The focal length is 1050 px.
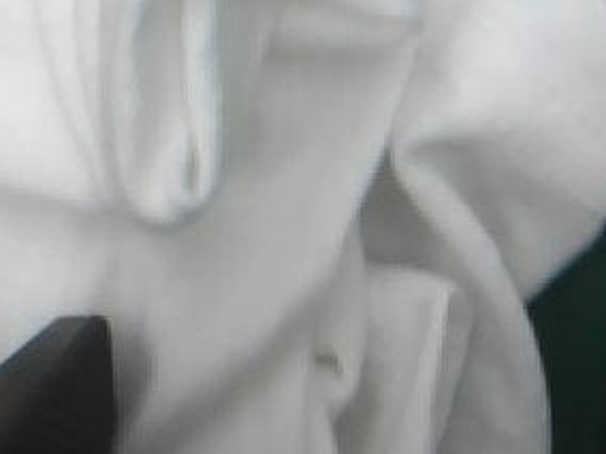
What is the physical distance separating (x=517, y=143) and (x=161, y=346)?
1.87 inches

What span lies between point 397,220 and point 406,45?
0.021m

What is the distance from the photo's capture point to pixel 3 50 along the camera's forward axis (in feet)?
0.405

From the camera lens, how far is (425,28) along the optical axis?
122 mm

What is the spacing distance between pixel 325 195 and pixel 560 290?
0.114 feet

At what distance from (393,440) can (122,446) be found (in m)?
0.032

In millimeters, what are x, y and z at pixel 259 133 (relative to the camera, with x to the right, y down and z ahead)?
(-5, -11, 122)

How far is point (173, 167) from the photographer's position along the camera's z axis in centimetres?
11.8

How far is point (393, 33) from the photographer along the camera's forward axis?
12.1 centimetres

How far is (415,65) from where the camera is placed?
0.123m

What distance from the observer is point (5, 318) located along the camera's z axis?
0.132 m

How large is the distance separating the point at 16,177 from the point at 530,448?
0.230ft

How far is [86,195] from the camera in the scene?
0.120 metres

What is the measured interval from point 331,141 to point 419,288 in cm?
2.0

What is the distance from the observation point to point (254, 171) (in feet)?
0.401

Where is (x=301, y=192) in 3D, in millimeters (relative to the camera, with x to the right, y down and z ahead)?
(0, -4, 123)

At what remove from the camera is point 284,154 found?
0.122 meters

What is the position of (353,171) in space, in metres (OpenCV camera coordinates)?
(0.006, -0.006, 0.123)
